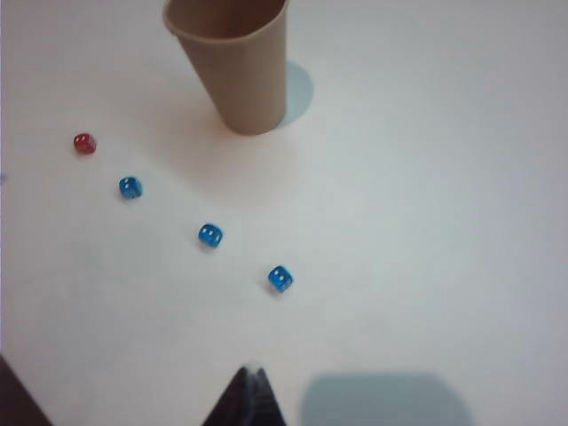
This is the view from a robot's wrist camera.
Need the left-right offset of the cup wrt the fingertips. Report lengths in inches. Left 0.8 in
How far is the small translucent red dice laterally from where the fingertips are, in inches? Left 6.0 in
Please report the distance between the fingertips and the blue die located at column 280, row 279. Report lengths in inches. About 5.8 in
Estimate the distance from the camera to the small translucent red dice. Report lengths in inches. About 12.3 in
By how much should the gripper move forward to bring its tips level with the cup, in inches? About 7.1 in
How much should the hand move up or down, in its own frame, to line up with the cup, in inches? Up 1.7 in
